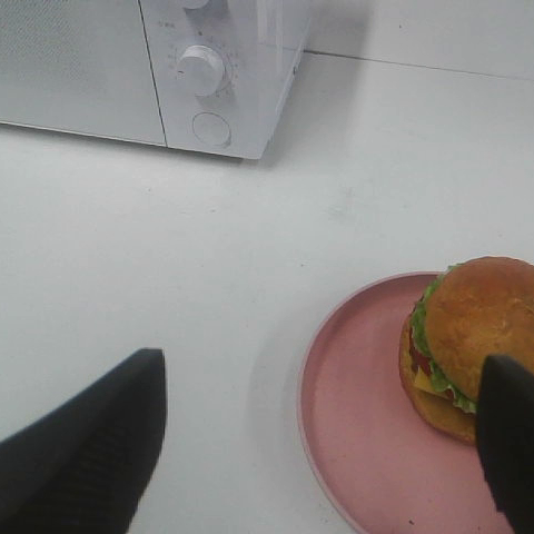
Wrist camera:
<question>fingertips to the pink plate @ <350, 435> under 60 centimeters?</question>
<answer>yes</answer>
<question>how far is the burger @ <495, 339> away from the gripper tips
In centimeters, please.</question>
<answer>approx 19.0 centimeters</answer>
